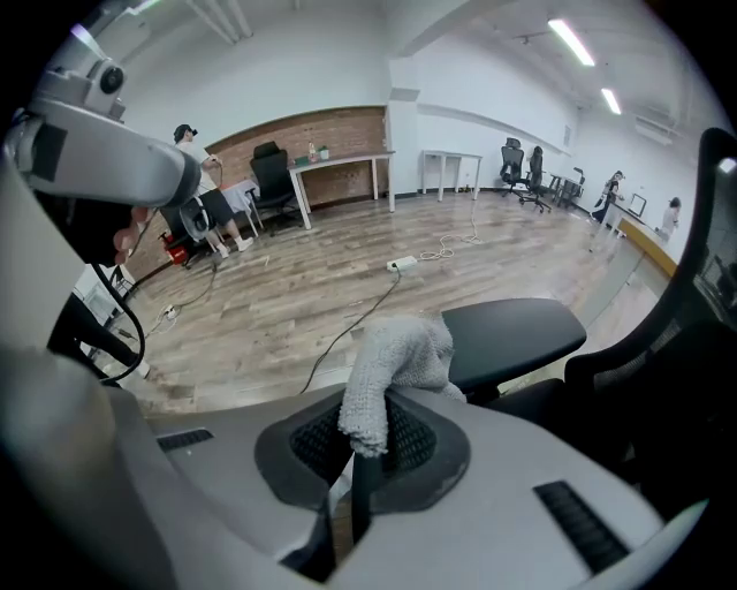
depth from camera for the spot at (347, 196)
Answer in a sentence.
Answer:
The spot at (347, 196) appears at a camera distance of 8.2ft.
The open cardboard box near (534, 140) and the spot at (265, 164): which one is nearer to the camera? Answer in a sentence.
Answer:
I can't answer that: there isn't an open cardboard box in the photo.
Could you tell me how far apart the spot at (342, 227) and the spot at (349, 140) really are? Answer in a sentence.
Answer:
Measured in 3D, the distance from the spot at (342, 227) to the spot at (349, 140) is 4.6ft.
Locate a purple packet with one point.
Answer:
There isn't a purple packet in this view.
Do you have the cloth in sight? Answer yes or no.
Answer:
Yes.
